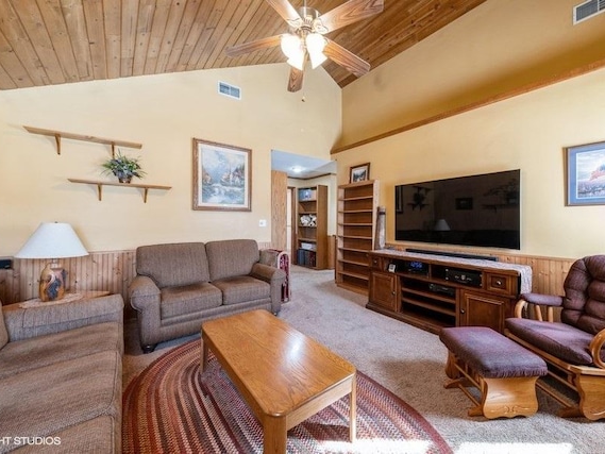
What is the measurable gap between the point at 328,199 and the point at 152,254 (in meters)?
4.16

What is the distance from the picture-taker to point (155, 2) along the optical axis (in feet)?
6.59

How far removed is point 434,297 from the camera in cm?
280

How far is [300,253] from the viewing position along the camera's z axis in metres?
6.83

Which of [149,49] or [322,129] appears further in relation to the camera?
[322,129]

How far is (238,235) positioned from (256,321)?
6.95 ft

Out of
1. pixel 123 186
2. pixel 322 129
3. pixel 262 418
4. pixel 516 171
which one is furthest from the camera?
pixel 322 129

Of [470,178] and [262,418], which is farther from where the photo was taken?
[470,178]

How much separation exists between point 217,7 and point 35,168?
2.36m

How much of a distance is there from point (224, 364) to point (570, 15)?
14.1 feet

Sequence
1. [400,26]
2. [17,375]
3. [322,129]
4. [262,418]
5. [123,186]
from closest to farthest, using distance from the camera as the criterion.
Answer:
[262,418], [17,375], [123,186], [400,26], [322,129]

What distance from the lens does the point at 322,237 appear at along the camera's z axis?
20.5 feet

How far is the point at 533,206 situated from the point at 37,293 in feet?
16.6

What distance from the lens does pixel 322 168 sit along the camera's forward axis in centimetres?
575

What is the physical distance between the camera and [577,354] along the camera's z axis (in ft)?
4.85

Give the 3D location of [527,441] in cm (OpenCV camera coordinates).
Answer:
(120, 114, 134)

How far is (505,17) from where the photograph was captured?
291 centimetres

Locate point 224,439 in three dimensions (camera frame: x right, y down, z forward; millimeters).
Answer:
(-408, 1129, 1391)

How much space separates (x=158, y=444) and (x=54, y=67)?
121 inches

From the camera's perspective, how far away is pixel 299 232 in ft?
22.8

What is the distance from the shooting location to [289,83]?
2619 millimetres

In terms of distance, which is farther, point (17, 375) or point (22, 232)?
point (22, 232)

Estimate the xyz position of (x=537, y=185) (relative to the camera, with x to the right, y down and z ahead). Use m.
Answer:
(2.34, -0.41, 2.51)
